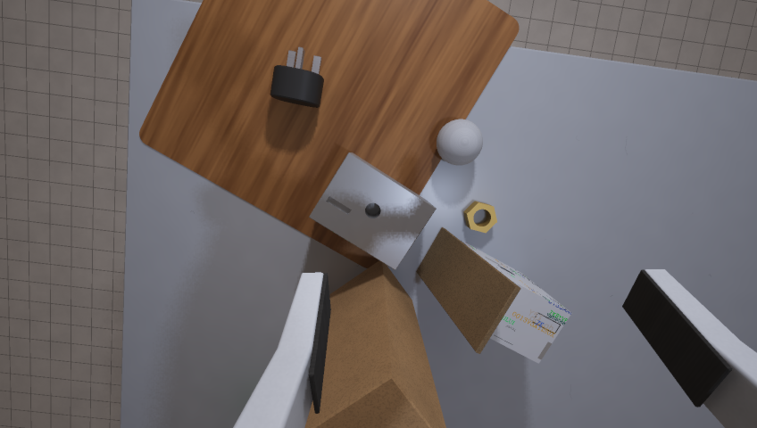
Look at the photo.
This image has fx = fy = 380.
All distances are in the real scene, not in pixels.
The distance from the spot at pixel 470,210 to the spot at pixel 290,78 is 7.6 inches.
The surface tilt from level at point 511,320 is 0 deg.
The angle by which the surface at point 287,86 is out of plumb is 88 deg.
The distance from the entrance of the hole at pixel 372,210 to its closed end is 0.9 inches.
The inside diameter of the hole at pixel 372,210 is 0.5 inches.
